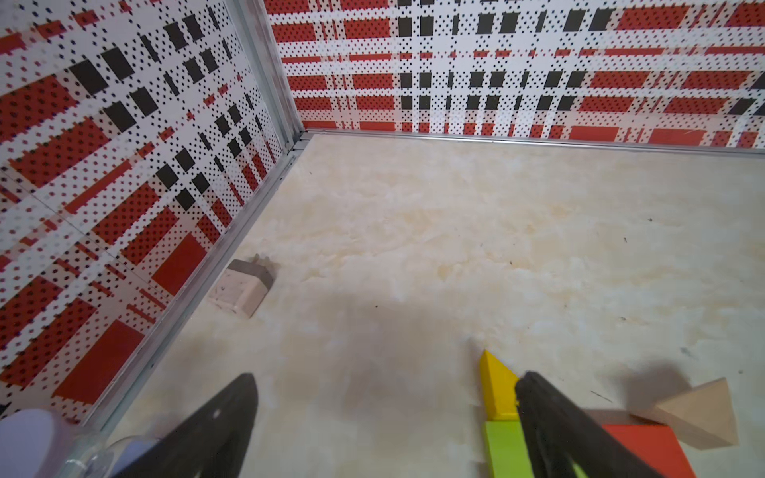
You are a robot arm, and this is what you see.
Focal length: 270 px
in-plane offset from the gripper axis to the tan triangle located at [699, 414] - 19.5 centimetres to the right / 8.0 centimetres down
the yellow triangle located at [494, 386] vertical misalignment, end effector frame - 8.3 centimetres down
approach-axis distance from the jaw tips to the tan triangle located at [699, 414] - 4.0 centimetres
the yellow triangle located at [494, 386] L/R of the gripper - right
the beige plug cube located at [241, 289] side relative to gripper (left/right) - left
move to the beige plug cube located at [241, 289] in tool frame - 13.7 centimetres to the left / 6.9 centimetres down / 14.4 centimetres forward
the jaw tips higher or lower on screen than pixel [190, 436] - higher
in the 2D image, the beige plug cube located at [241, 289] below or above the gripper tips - above
